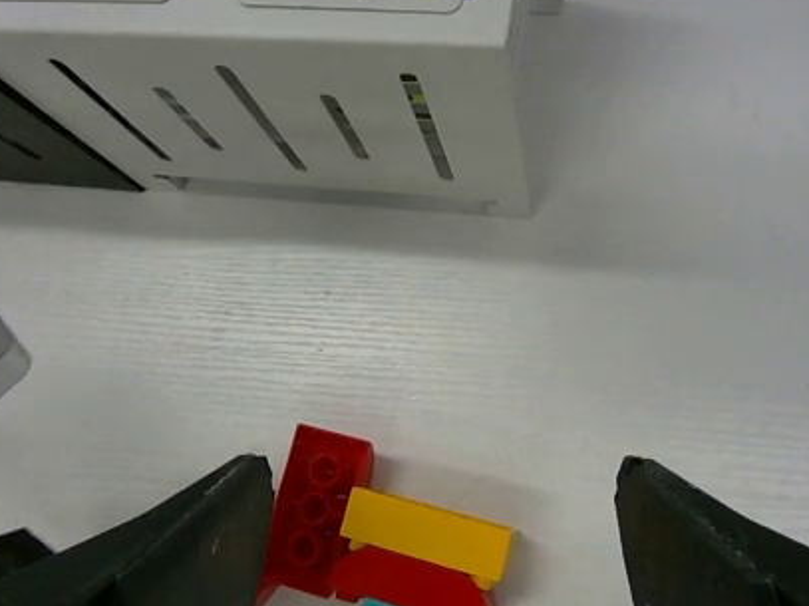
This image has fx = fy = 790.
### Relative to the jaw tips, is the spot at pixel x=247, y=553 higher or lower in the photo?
Lower.

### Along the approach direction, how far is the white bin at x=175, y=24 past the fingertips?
About 5.9 inches.

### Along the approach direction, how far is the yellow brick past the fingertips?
About 2.3 inches.

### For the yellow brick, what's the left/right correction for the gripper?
Right by 0.4 inches.

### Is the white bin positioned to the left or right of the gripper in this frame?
Left.

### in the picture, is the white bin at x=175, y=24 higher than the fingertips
Yes.

